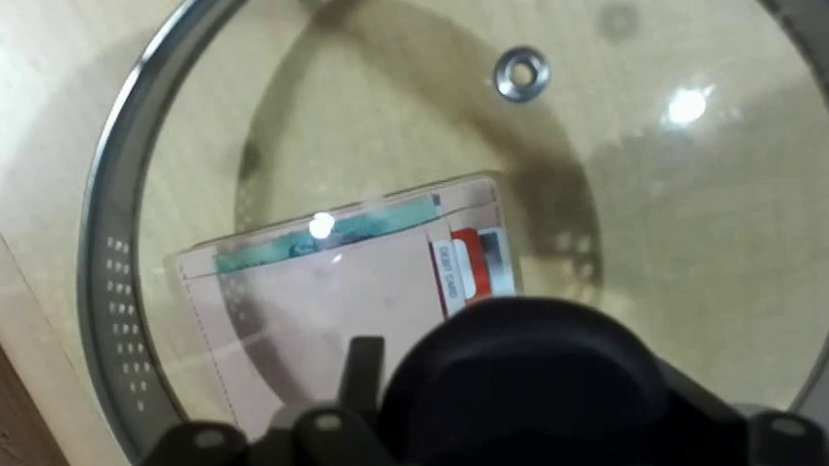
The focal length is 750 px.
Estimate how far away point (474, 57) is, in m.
0.24
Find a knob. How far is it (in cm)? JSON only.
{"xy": [522, 381], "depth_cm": 13.4}
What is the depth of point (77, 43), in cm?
23.6
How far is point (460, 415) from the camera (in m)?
0.14
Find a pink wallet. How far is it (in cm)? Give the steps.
Pixel: (353, 294)
Opposite edges: (205, 349), (503, 223)
Span in the image = √((503 − 205)² + (349 − 223)²) = 324 px
Real span ≈ 11.3 cm
Distance = focal length × real span / span in the image = 750 × 11.3 / 324 = 26.2 cm
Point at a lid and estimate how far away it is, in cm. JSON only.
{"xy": [644, 217], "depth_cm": 26.6}
